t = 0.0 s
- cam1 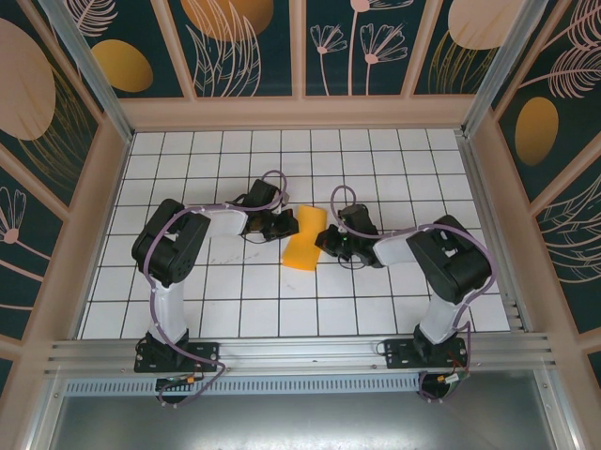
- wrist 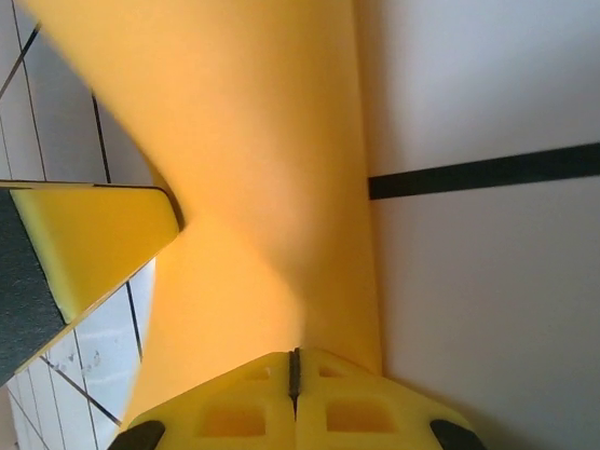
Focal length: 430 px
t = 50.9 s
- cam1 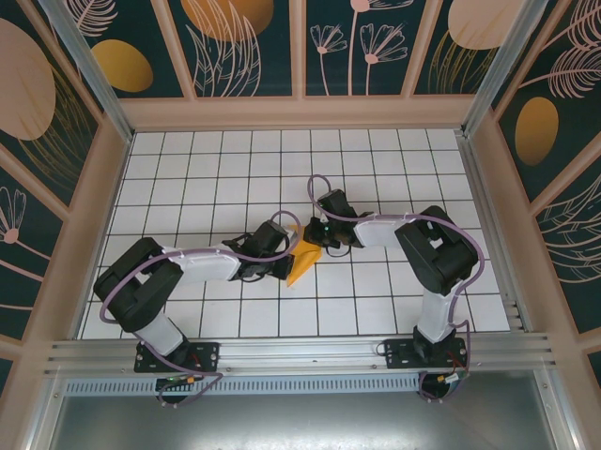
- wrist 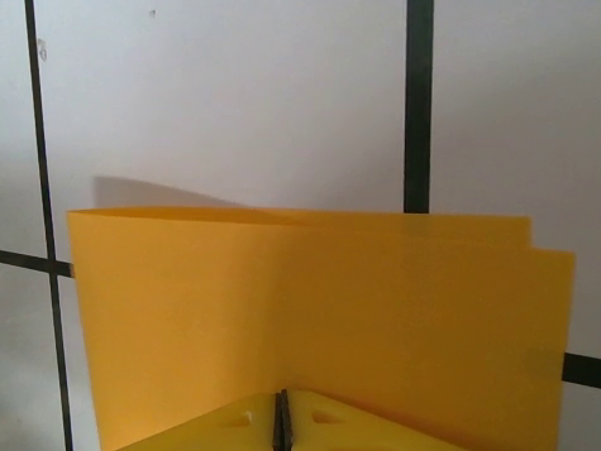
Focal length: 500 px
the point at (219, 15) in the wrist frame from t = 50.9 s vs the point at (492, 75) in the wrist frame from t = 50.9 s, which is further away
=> It's the point at (219, 15) in the wrist frame from t = 50.9 s.
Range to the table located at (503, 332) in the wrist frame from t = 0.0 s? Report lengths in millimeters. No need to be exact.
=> 63 mm.
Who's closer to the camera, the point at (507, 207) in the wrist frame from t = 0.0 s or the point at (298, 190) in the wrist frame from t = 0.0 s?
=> The point at (507, 207) in the wrist frame from t = 0.0 s, it seems.
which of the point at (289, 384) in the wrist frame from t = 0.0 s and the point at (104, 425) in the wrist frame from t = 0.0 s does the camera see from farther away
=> The point at (104, 425) in the wrist frame from t = 0.0 s is deeper.
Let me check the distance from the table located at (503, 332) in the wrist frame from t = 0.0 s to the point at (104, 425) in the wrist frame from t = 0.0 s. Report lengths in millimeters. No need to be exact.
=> About 237 mm, straight-line.
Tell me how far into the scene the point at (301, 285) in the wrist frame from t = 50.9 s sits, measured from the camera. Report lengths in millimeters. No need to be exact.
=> Roughly 87 mm.
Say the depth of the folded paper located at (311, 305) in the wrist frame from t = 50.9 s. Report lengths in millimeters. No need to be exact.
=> Estimated at 87 mm.
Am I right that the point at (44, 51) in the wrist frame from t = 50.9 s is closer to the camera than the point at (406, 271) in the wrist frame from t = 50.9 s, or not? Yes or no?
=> No.
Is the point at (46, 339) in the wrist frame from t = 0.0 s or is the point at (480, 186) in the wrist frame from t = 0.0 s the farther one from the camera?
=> The point at (46, 339) in the wrist frame from t = 0.0 s is more distant.
